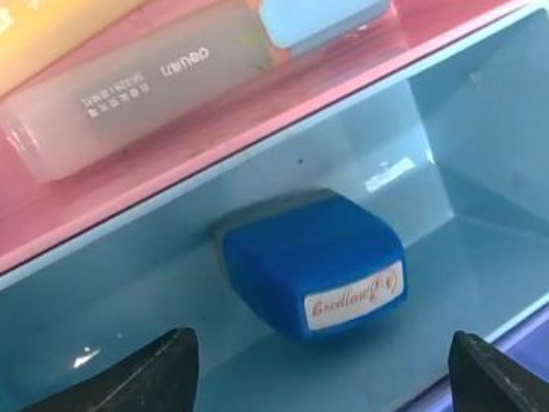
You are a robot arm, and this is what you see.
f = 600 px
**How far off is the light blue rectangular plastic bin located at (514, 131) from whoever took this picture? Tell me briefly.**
Roughly 7 in from the viewpoint.

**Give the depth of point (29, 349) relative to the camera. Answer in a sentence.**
The camera is 7 in from point (29, 349).

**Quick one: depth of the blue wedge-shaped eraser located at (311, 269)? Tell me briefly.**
6 in.

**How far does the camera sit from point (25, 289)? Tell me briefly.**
7 in, roughly.

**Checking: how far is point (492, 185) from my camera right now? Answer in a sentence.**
Point (492, 185) sits about 8 in away.

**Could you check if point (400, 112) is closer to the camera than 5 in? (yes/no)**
no

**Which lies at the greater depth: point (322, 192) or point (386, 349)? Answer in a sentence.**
It's point (322, 192).

